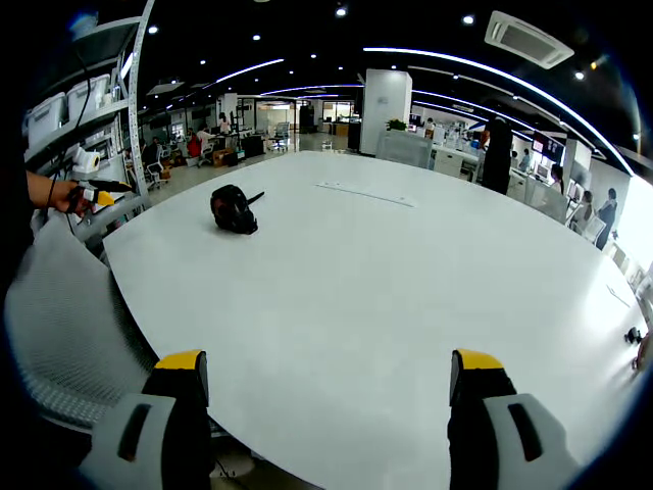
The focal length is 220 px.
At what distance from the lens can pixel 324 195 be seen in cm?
56.4

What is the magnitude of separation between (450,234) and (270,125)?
639.5cm

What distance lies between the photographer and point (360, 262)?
1.085 feet

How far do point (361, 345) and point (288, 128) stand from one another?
6.310 meters

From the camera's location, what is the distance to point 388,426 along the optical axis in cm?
14.0

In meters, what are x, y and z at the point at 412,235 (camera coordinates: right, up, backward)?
(0.165, 0.036, -0.408)

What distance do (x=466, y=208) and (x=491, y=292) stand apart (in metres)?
0.391

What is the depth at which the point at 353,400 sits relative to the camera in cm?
16.3

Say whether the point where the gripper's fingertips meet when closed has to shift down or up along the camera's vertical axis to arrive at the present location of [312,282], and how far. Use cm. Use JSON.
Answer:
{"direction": "up", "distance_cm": 2.3}

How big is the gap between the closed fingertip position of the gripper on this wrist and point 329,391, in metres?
0.080

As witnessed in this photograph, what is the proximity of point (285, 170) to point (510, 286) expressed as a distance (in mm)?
799

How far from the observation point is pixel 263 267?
31.2 cm

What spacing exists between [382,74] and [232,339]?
6.319m

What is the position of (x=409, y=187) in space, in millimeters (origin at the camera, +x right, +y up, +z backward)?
(274, 227, -683)

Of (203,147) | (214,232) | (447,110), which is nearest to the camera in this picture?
(214,232)

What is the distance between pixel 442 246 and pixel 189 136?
21.532 ft

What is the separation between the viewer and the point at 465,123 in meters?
4.787

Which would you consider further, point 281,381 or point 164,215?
point 164,215

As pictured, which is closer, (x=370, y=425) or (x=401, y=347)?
(x=370, y=425)

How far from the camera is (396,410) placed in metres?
0.152

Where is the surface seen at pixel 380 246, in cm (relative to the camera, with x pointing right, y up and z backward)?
(8.8, 1.2, -37.0)

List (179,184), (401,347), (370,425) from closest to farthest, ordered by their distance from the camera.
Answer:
(370,425) < (401,347) < (179,184)

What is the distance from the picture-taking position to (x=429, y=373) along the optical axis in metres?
0.182

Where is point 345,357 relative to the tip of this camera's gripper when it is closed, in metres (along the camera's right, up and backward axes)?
(0.012, -0.044, -0.076)

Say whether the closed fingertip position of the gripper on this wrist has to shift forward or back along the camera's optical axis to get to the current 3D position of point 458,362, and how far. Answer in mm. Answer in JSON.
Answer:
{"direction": "back", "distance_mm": 56}

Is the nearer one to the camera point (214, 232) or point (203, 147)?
point (214, 232)

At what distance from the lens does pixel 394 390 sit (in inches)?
6.69
